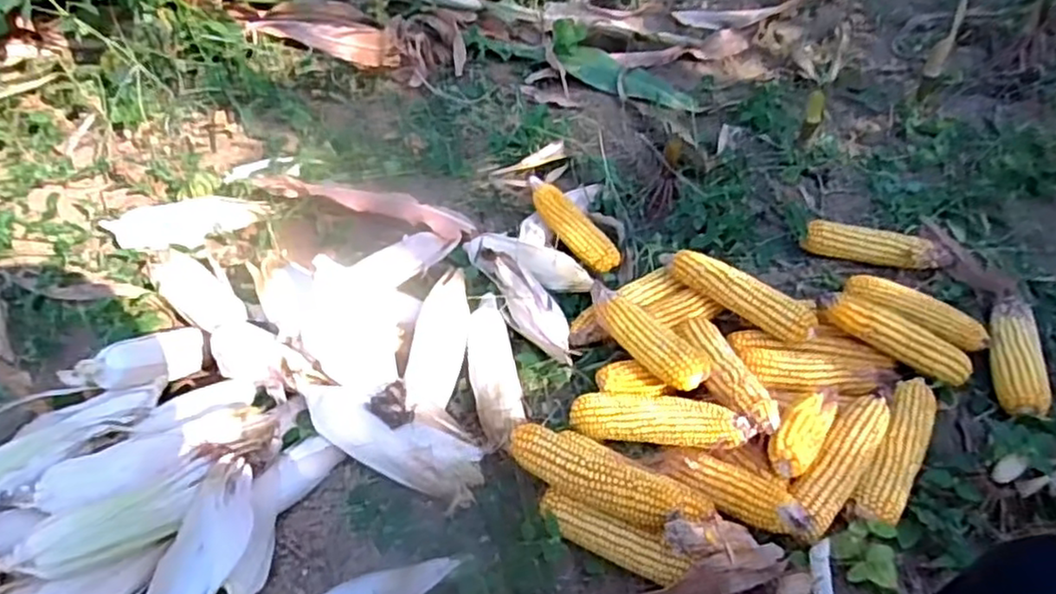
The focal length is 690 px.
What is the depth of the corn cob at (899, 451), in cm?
77.5
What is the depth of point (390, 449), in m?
0.76
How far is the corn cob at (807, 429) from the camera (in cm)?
76.1
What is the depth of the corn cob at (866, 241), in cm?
102.2
